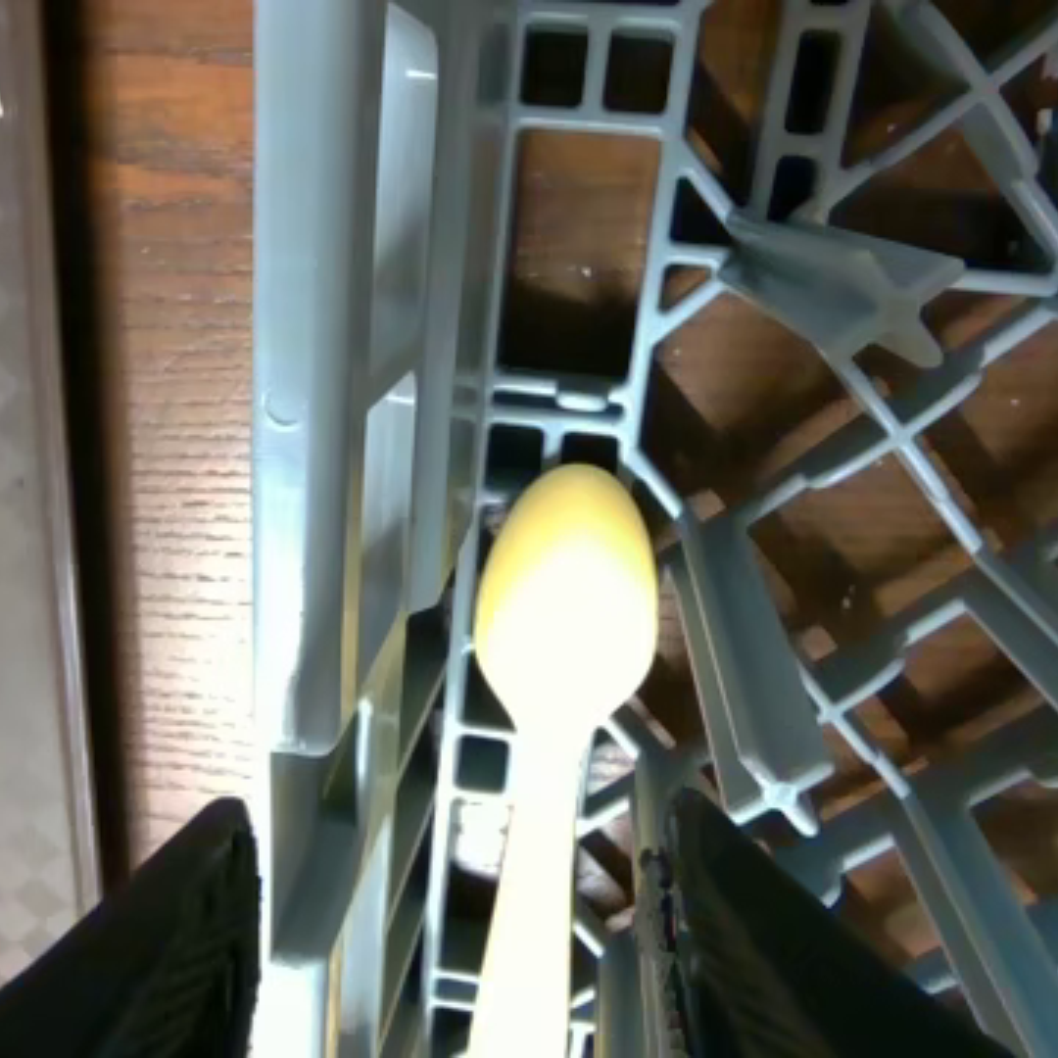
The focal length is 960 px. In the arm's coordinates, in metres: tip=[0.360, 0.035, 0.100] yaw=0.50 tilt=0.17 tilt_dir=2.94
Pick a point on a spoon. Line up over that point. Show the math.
Spoon: pixel (568, 583)
Going straight down, the gripper lands at: (500, 576)
Offset right in the image ≈ 0.012 m
Offset up in the image ≈ 0.000 m
Image right, in the arm's axes = (cos(yaw), sin(yaw)) = (cos(0.50), sin(0.50)) = (0.878, 0.479)
Image up, in the arm's axes = (-sin(yaw), cos(yaw)) = (-0.479, 0.878)
Move = offset right * image right + offset up * image up = 0.012 * (0.878, 0.479) + 0.000 * (-0.479, 0.878) = (0.011, 0.006) m
Target = tip + move = (0.360, 0.035) + (0.011, 0.006) = (0.371, 0.041) m
Distance to move = sqrt(0.011^2 + 0.006^2) = 0.013 m
Lined up already (within 0.02 m)? 0.013 < 0.02, so yes
